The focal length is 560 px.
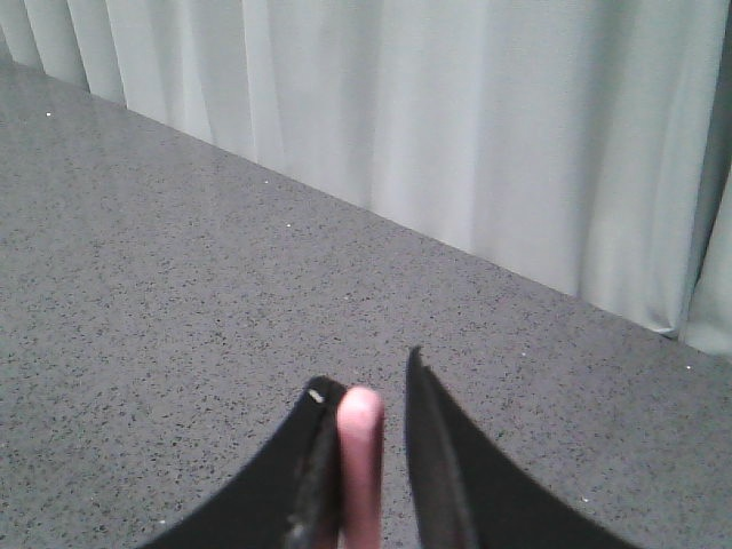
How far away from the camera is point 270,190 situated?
2.273 feet

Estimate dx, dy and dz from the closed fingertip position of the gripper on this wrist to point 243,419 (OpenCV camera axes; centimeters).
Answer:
(-9.0, 8.3, 29.3)

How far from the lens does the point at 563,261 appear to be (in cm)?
53.2

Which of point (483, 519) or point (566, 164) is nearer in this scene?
point (483, 519)

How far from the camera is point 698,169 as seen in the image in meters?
0.41

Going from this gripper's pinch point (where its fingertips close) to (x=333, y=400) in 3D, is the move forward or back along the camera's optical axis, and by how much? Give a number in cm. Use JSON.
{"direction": "back", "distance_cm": 1.8}

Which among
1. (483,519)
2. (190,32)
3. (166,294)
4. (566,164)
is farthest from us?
(190,32)

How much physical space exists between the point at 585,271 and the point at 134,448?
40.7 centimetres

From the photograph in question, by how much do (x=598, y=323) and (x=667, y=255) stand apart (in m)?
0.09

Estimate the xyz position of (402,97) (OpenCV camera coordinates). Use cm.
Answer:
(4.0, -16.3, 56.4)

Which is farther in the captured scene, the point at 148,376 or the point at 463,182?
the point at 463,182

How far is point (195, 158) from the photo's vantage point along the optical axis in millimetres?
756

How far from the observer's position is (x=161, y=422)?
1.330ft

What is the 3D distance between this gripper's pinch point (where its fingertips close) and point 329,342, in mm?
365

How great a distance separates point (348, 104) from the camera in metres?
0.60

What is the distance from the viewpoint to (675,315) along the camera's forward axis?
0.48 m

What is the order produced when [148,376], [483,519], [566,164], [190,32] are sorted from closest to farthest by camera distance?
[483,519] → [148,376] → [566,164] → [190,32]

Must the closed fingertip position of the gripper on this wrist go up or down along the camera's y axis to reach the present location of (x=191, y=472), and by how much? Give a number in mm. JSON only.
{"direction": "down", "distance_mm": 108}

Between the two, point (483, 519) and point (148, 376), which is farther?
point (148, 376)

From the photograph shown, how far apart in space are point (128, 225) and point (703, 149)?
0.54 m

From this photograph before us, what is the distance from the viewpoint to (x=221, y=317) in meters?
0.50

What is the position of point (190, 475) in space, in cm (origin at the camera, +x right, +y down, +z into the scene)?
(-11.3, 14.0, 37.2)

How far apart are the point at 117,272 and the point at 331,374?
24.7 centimetres

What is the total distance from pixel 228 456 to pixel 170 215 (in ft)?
1.10

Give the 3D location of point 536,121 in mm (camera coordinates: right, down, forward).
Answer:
(149, -119, 482)

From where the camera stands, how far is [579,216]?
1.649ft

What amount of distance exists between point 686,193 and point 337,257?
1.028ft
